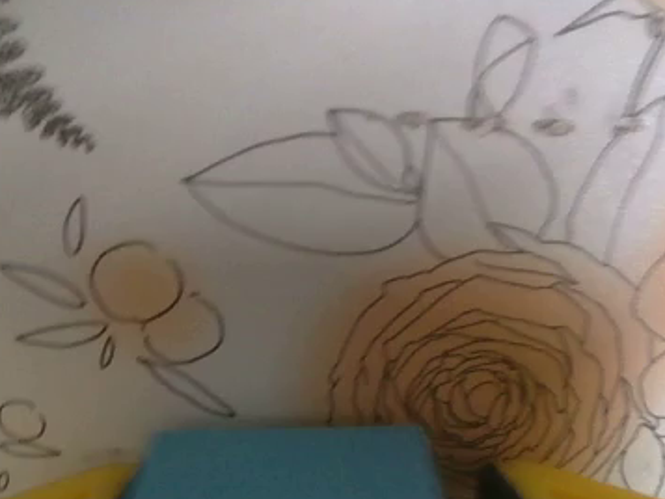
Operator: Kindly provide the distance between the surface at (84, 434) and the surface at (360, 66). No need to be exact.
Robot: roughly 2 in
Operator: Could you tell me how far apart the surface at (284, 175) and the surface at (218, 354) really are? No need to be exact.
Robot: roughly 1 in
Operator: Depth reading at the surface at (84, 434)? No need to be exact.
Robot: roughly 4 in
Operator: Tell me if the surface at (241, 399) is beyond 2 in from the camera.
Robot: yes
